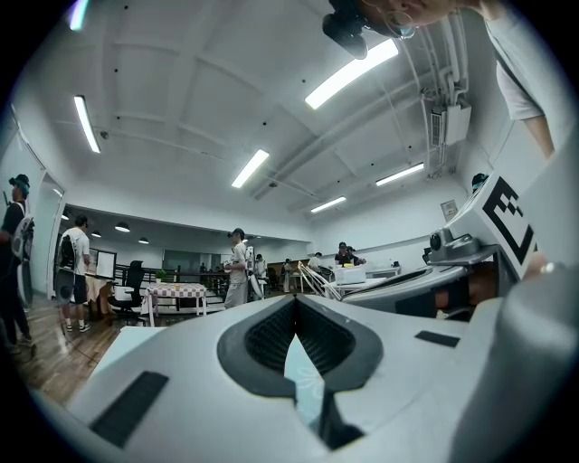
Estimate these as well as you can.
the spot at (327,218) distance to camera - 520 cm
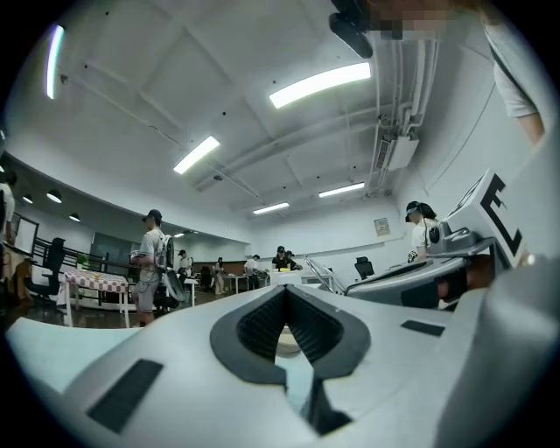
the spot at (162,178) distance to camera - 248 cm
